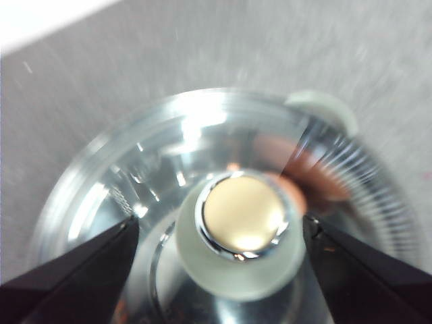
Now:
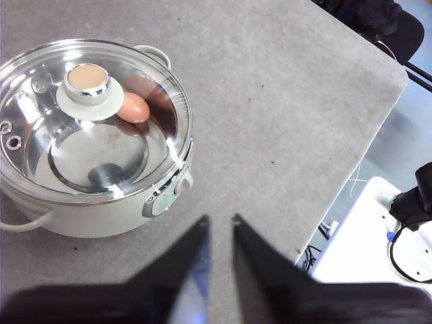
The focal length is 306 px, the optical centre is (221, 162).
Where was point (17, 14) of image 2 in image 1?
[117, 47]
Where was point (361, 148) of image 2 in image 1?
out of view
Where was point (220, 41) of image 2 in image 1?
[383, 66]
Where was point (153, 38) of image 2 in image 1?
[286, 69]
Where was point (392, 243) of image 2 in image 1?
out of view
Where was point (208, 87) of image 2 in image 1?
[374, 141]
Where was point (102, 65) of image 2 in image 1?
[239, 137]
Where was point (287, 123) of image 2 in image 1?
out of view
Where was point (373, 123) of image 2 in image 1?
out of view
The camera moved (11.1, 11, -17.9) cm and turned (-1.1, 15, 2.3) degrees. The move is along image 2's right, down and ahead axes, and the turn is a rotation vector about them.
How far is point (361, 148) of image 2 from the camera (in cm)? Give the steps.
Match in image 1: out of view, so can't triangulate
Depth by eye: about 62.3 cm
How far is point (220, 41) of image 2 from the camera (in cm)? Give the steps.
Match in image 1: (383, 66)
Lens distortion: small
Corrected for the turn = (383, 66) rotated by (1.1, -15, -2.3) degrees = (288, 64)
Shift in x = 288 - 220 = 68 px
Pixels from centre = 288 - 221 = 67 px
Depth = (focal length * move right - pixels from centre * move ahead) / shift = (306 * 11.1 - 67 * (-17.9)) / 68 = (3396.6 - (-1199.3)) / 68 = 4595.9 / 68 = 67.6 cm
